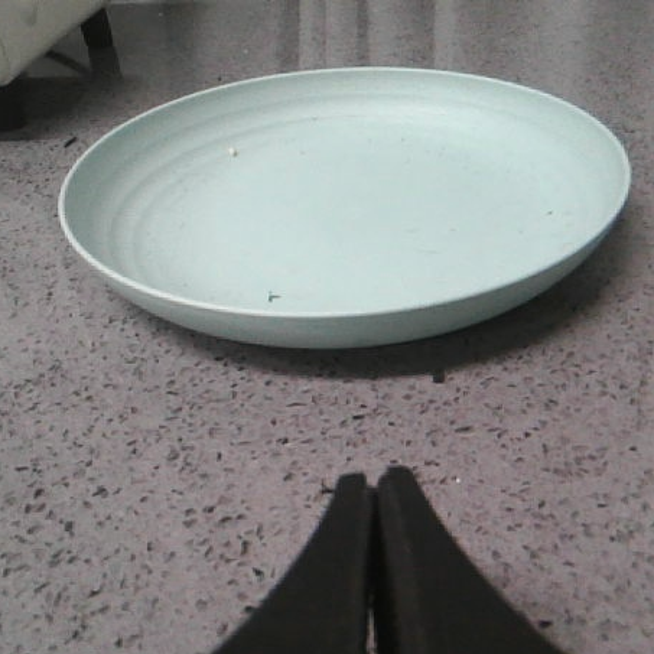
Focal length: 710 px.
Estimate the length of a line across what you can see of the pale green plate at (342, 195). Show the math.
Physical size: about 18.1 cm
Edges: (58, 208), (622, 208)
Size in the image = 622 - 58 = 564 px
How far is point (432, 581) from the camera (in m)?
0.08
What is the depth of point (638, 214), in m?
0.28
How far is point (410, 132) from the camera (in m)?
0.33
